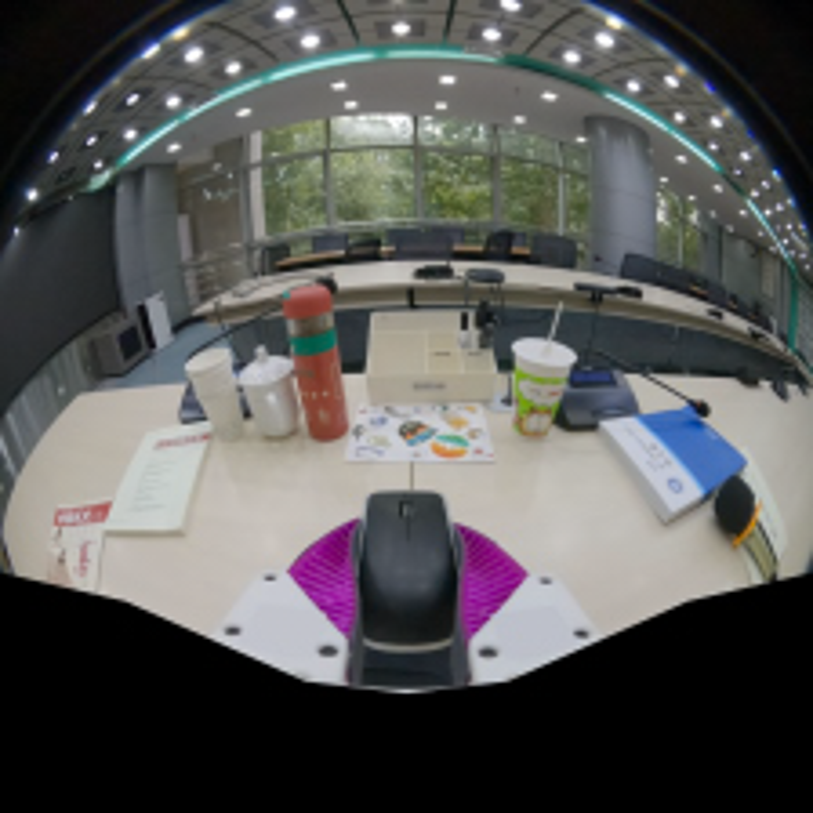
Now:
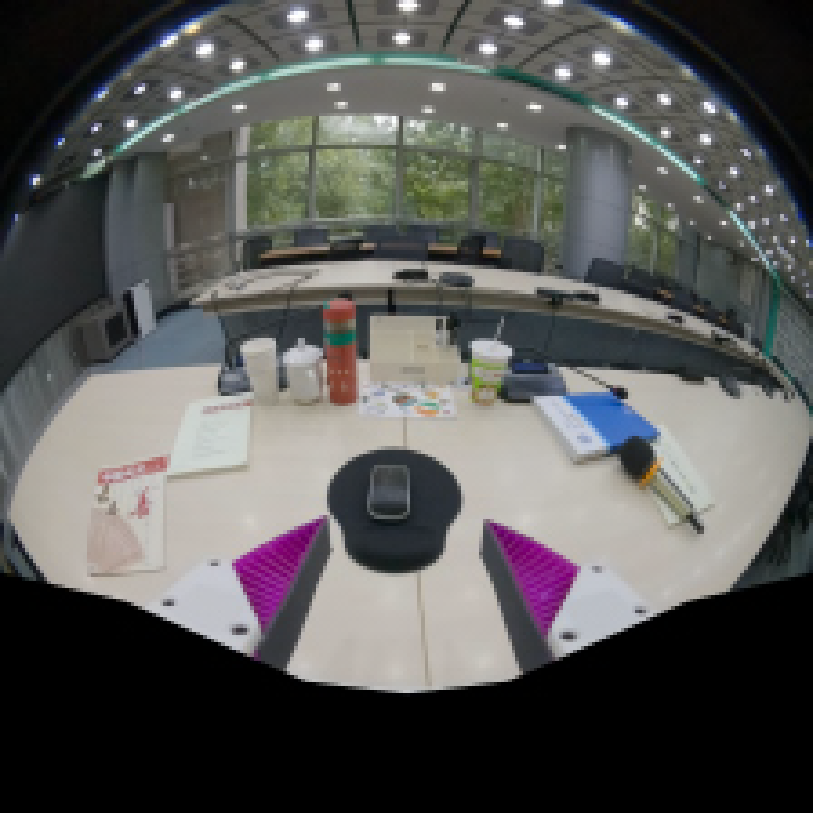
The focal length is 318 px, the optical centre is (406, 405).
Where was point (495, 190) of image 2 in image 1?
[517, 191]
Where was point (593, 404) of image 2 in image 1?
[673, 428]
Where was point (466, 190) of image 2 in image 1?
[488, 193]
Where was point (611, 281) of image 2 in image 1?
[646, 277]
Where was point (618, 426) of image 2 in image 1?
[708, 460]
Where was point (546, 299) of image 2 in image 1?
[586, 295]
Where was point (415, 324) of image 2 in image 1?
[433, 322]
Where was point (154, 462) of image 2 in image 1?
[98, 509]
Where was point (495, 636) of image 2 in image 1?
out of view
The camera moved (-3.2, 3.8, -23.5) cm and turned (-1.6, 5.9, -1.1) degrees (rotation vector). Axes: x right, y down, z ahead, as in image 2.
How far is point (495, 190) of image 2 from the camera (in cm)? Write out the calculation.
Match in image 1: (517, 191)
Lens distortion: too large to triangulate
Depth: about 427.9 cm
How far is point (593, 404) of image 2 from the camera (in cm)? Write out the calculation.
Match in image 1: (673, 428)
Lens distortion: too large to triangulate
Depth: about 68.9 cm
